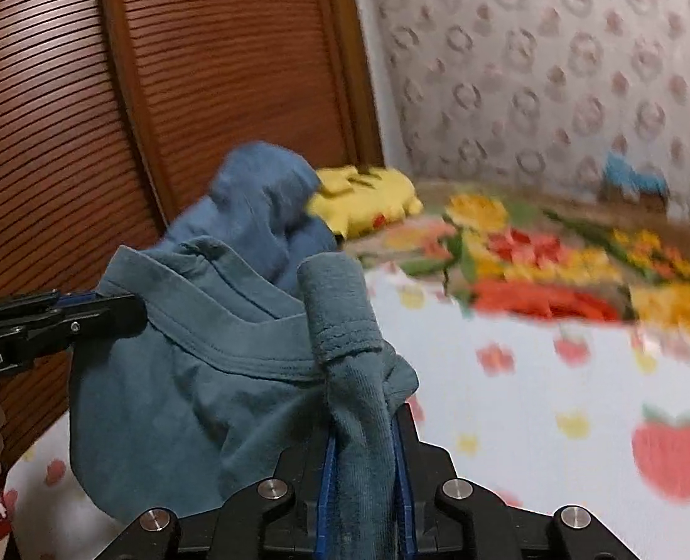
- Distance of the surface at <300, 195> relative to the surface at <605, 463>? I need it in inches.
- ~14 in
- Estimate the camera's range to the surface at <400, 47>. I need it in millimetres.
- ~1858 mm
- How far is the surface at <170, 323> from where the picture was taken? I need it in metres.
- ~0.18 m
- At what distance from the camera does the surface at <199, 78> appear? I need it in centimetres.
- ~80 cm
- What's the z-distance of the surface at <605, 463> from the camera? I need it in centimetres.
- ~20 cm
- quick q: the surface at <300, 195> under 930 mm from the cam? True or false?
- true
